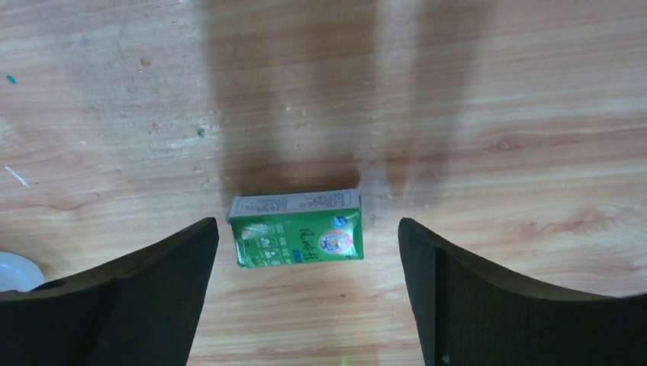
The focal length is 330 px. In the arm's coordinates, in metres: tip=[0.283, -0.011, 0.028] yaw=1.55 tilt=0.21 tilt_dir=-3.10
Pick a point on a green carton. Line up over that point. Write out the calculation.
Green carton: at (297, 236)
Spot straight below the gripper: (307, 224)
Error right in the image ≈ -0.004 m
Error up in the image ≈ 0.001 m
Image right, in the arm's axes = (cos(yaw), sin(yaw)) = (cos(1.55), sin(1.55)) = (0.021, 1.000)
Image up, in the arm's axes = (-sin(yaw), cos(yaw)) = (-1.000, 0.021)
Move = error right × image right + error up × image up = -0.004 × (0.021, 1.000) + 0.001 × (-1.000, 0.021) = (-0.001, -0.004) m
Target = tip + move = (0.283, -0.011) + (-0.001, -0.004) = (0.282, -0.015) m
Length of the move = √((-0.001)² + (-0.004)²) = 0.004 m
Lined up already (within 0.02 m)? 0.004 < 0.02, so yes
